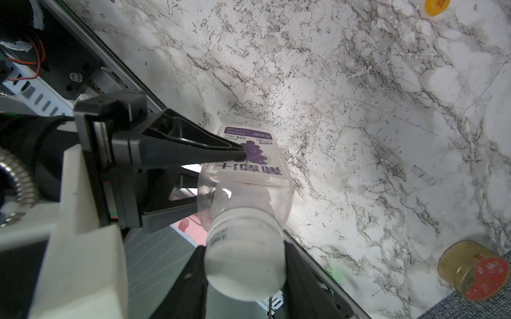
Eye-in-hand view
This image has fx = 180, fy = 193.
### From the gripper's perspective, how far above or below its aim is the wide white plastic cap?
Up 1.8 cm

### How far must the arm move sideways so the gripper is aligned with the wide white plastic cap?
Left 0.2 cm

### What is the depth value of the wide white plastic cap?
7.6 cm

